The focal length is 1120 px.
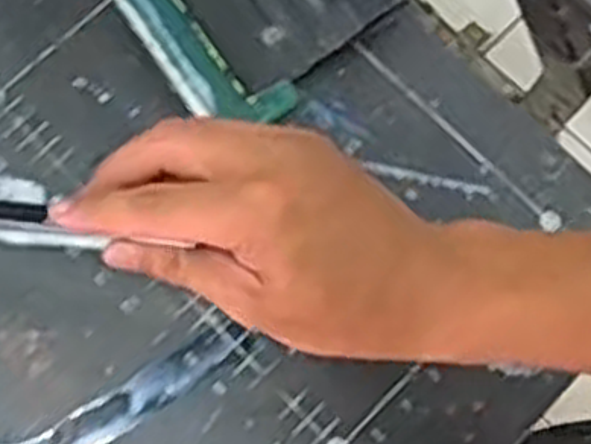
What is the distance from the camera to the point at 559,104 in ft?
4.48

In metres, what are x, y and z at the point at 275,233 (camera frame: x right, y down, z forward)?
(-0.007, 0.004, 0.393)

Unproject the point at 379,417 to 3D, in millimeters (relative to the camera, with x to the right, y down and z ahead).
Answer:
(40, 93, 557)

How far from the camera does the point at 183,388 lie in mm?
551

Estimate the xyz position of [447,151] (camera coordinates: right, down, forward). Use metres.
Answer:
(0.079, -0.038, 0.591)

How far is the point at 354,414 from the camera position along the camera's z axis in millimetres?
556

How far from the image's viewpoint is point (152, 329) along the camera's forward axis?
557 mm

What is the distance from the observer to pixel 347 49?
1.977 feet

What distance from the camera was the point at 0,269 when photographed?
1.838 feet

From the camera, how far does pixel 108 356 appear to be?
55.3cm

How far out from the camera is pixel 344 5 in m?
0.59

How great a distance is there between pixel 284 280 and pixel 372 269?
1.23 inches

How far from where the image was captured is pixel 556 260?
41.4 cm
